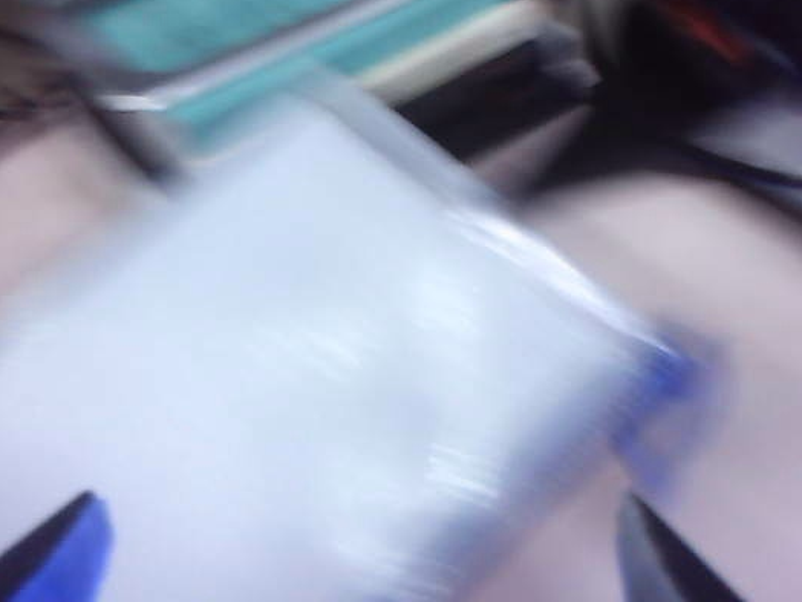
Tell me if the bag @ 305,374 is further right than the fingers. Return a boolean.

false

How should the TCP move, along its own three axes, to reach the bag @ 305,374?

5.3 centimetres left / 15.3 centimetres down / 20.9 centimetres forward

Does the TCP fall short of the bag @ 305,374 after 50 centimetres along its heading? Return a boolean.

false

